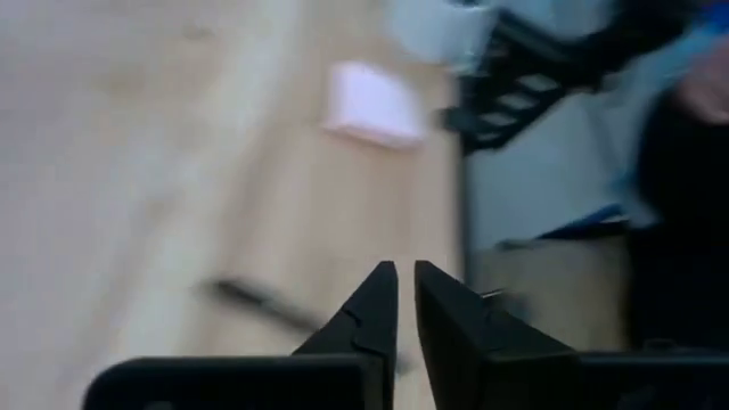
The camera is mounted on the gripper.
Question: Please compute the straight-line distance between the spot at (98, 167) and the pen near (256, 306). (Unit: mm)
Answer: My estimate is 132mm.

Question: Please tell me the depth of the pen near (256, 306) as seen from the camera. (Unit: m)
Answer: Looks like 0.230m.

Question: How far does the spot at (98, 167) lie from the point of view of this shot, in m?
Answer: It's about 0.228m away.

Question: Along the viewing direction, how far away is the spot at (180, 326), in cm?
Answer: 20.9cm, roughly.

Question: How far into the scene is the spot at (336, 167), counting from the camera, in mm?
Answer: Estimated at 300mm.

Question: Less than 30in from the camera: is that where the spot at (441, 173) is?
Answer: Yes.

